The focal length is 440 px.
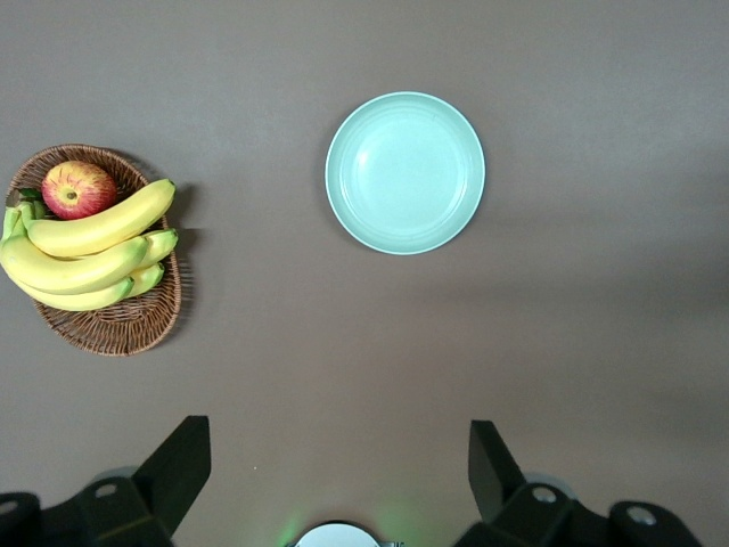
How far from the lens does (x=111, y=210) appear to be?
514mm

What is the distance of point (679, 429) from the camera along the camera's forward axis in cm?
65.9

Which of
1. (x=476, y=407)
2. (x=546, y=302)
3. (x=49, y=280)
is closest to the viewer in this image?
(x=49, y=280)

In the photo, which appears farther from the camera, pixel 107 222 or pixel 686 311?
pixel 686 311

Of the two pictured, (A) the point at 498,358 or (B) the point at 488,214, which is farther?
(A) the point at 498,358

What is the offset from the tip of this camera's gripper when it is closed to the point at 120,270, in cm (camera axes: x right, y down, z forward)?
(-28.0, -7.1, 34.9)

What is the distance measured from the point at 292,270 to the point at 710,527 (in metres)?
0.768

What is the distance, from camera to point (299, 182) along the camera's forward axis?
0.577 meters

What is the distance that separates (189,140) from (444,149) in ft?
1.073

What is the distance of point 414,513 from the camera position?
70.2cm

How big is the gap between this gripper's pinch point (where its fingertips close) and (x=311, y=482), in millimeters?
590

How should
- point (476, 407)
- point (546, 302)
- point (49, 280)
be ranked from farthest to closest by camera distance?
point (476, 407), point (546, 302), point (49, 280)

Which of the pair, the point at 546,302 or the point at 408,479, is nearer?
the point at 546,302

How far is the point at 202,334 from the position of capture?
0.630 meters

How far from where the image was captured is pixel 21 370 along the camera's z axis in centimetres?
64.3

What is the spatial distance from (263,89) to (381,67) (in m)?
0.148

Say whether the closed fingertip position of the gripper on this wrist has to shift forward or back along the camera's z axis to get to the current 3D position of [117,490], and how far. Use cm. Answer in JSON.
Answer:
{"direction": "back", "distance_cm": 6.0}

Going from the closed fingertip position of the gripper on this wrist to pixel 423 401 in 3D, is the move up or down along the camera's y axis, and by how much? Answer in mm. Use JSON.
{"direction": "down", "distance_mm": 120}

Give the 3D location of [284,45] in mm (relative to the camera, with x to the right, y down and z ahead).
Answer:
(-103, -285, 536)

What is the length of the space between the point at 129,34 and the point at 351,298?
42.9cm

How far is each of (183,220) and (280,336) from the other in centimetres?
20.6

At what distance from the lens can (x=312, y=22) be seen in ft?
1.739

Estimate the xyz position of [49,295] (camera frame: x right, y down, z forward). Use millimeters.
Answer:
(-380, 21, 522)

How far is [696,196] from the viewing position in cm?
58.1

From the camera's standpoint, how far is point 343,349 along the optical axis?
63.5 cm

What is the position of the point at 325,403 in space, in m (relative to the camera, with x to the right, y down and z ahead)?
(-0.064, 0.186, 0.656)

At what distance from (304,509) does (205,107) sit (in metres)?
0.613
